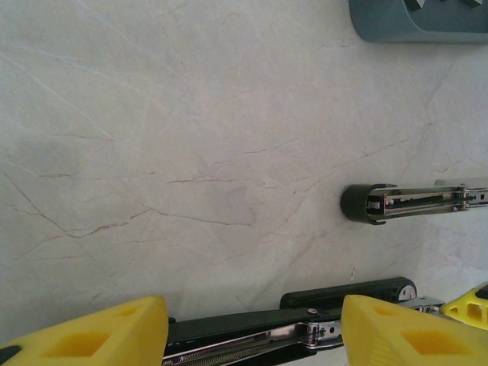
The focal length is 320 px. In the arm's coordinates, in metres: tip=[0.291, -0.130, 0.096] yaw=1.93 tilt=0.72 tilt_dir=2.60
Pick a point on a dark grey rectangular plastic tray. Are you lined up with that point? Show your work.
Dark grey rectangular plastic tray: at (380, 20)
Going straight down, the gripper lands at: (164, 259)
Offset right in the picture ≈ 0.134 m
Offset up in the picture ≈ 0.143 m
Picture right, in the arm's axes = (cos(yaw), sin(yaw)) = (cos(1.93), sin(1.93)) = (-0.352, 0.936)
Picture up, in the arm's axes = (-sin(yaw), cos(yaw)) = (-0.936, -0.352)
Move = offset right × picture right + offset up × picture up = 0.134 × (-0.352, 0.936) + 0.143 × (-0.936, -0.352) = (-0.181, 0.075) m
Target = tip + move = (0.291, -0.130) + (-0.181, 0.075) = (0.110, -0.055) m
Length of the move = √((-0.181)² + 0.075²) = 0.196 m
Lined up (within 0.02 m)? 0.196 ≥ 0.02, so no
